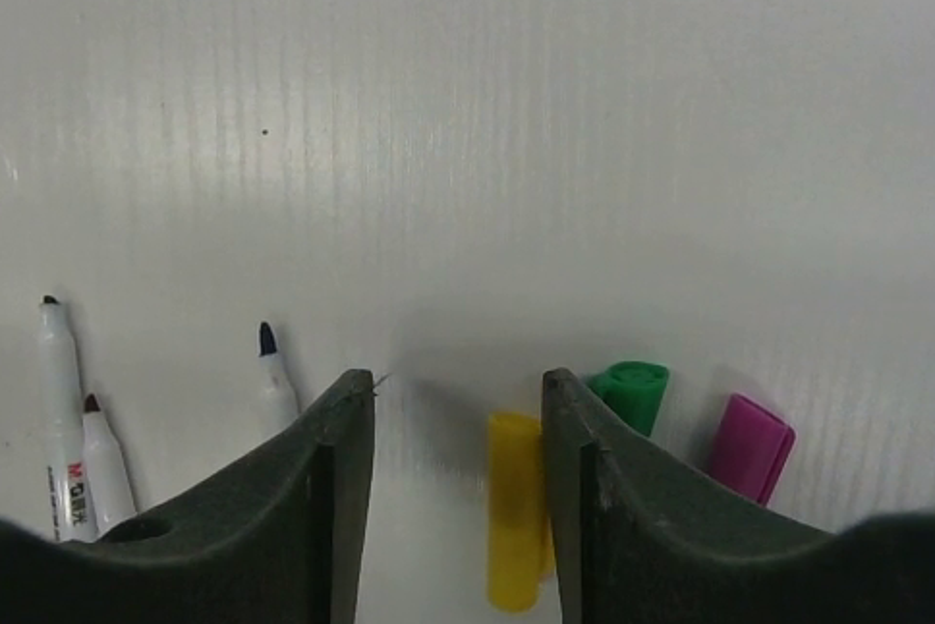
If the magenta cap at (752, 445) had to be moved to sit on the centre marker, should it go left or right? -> Left.
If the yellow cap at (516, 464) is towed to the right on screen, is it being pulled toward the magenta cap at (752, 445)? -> Yes.
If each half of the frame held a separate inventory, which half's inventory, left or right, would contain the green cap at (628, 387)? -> Right.
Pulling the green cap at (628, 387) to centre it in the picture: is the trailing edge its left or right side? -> Right.
